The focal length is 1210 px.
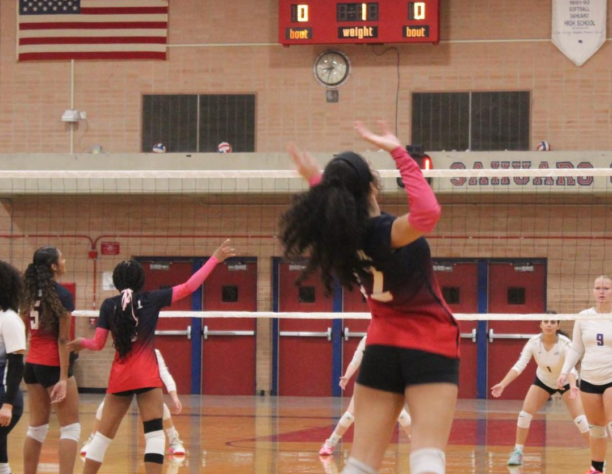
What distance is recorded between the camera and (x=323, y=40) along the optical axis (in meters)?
20.2

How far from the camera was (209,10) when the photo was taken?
2147 centimetres

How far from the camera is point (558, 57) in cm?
2018

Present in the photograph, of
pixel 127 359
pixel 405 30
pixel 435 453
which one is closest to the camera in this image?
pixel 435 453

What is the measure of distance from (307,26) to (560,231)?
543cm

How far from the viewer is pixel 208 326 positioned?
2142 cm

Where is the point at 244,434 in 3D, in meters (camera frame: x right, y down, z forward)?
(-0.73, 2.36, 14.41)

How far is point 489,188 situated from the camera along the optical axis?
63.3 feet

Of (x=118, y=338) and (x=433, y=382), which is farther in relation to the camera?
(x=118, y=338)

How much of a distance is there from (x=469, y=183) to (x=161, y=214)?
552cm

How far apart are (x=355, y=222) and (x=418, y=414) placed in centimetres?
75

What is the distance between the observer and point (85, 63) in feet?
71.6

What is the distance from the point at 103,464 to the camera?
11.6m

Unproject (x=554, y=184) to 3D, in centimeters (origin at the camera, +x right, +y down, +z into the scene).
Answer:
(395, -83, 1900)

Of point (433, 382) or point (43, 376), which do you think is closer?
point (433, 382)

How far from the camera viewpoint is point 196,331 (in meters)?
21.4

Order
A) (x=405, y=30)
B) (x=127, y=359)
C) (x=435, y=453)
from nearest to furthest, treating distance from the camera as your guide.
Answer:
(x=435, y=453), (x=127, y=359), (x=405, y=30)

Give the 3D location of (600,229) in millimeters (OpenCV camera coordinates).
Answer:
(4891, -125, 19804)

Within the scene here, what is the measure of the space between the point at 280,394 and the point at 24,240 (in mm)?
5286

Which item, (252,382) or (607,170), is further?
(252,382)

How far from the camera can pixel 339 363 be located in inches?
825

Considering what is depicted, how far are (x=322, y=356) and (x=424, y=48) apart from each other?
5.58 meters

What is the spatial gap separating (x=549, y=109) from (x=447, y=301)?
3.69 m
